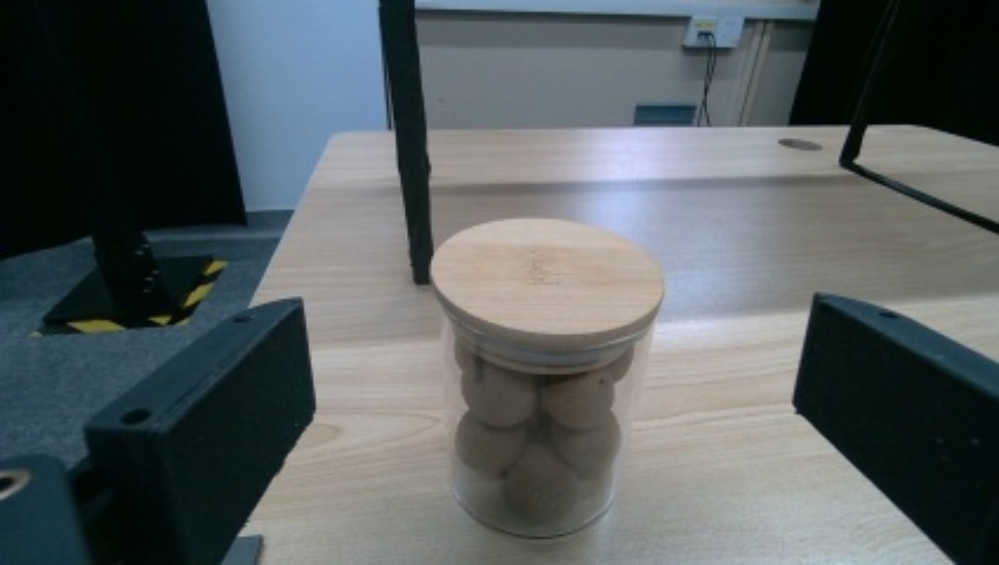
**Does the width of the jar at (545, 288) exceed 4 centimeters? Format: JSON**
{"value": true}

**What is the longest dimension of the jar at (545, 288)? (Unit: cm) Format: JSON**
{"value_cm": 11.1}

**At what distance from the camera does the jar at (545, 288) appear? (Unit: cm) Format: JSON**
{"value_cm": 15.3}

